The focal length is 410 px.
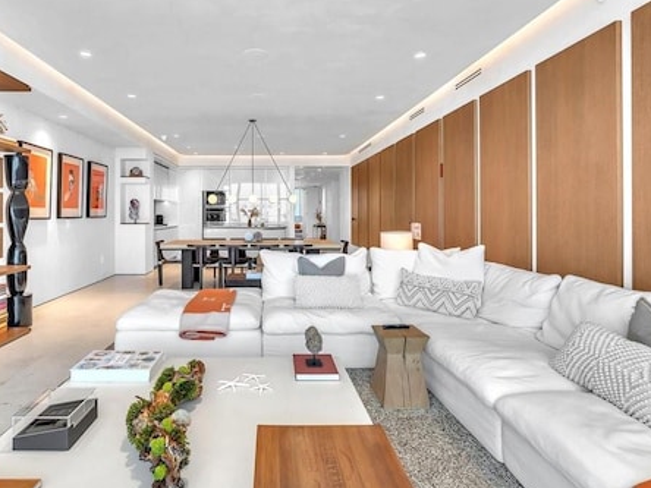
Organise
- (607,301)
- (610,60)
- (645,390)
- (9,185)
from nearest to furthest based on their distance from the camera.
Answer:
(645,390) → (607,301) → (610,60) → (9,185)

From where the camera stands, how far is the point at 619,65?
9.35 feet

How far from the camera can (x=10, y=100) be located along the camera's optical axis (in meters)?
4.12

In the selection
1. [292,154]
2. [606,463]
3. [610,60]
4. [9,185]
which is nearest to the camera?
[606,463]

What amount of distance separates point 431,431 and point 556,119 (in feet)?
8.26

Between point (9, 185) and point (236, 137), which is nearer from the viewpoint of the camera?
point (9, 185)

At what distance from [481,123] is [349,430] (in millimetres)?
3814

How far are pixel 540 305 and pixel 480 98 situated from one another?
7.95 ft

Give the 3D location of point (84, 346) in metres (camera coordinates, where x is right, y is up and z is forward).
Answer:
(-2.25, -0.95, 3.58)

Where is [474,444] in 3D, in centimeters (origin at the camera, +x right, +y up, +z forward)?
(76, -106, 238)

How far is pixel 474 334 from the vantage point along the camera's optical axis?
286cm

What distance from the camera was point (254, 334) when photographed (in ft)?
10.3

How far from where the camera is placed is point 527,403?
6.27ft

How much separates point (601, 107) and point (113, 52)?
3.92m

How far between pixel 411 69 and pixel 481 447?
355cm

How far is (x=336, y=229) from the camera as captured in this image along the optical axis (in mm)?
13131

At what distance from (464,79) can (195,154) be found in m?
6.98

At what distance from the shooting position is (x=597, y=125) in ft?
9.96

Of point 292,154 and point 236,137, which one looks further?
point 292,154

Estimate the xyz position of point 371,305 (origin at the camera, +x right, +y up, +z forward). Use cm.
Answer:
(37, -52, 362)

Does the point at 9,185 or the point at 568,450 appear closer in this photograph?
the point at 568,450

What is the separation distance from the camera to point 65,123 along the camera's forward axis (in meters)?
5.33

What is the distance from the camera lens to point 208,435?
1.46 m
